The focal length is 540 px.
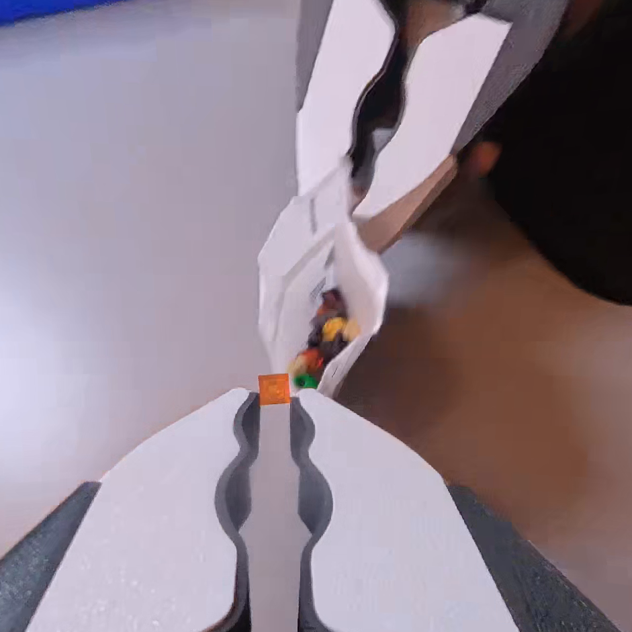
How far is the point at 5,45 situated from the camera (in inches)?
14.13

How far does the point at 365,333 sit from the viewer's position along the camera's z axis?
0.583ft

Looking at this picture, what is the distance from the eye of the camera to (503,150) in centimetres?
28.5

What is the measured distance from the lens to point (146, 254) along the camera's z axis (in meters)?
0.282

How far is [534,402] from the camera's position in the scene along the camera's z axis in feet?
0.778

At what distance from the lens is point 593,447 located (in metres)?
0.227

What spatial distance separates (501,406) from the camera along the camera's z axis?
23.7cm
